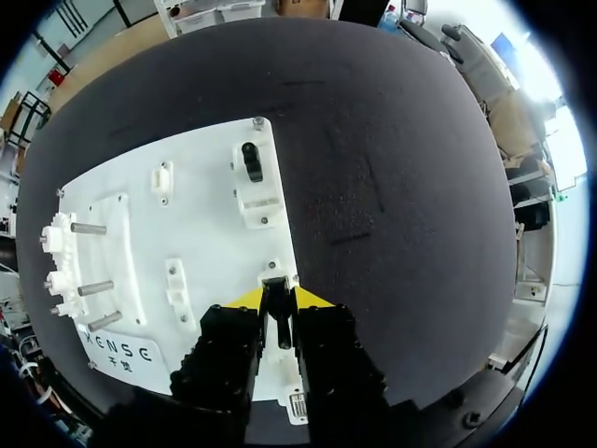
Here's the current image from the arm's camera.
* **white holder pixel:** (259, 203)
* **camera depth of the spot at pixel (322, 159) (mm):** 160
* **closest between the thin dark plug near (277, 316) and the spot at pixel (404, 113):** thin dark plug near (277, 316)
